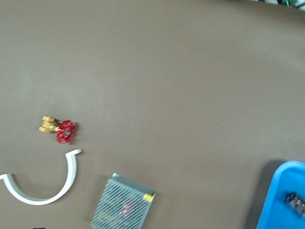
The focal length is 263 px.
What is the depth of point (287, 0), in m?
0.514
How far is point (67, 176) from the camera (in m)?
0.586
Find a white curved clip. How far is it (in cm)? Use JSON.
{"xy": [41, 201], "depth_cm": 57.2}
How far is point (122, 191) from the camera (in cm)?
54.0
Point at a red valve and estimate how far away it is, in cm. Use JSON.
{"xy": [63, 131], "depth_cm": 53.7}
